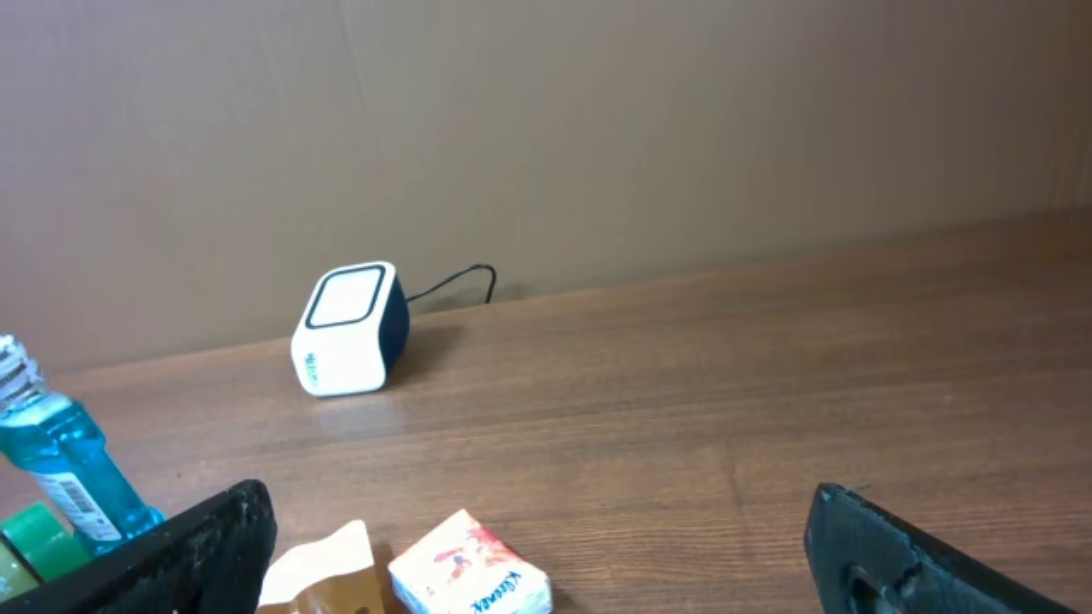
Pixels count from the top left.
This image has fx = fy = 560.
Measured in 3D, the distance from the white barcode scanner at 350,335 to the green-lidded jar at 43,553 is 9.7 inches.
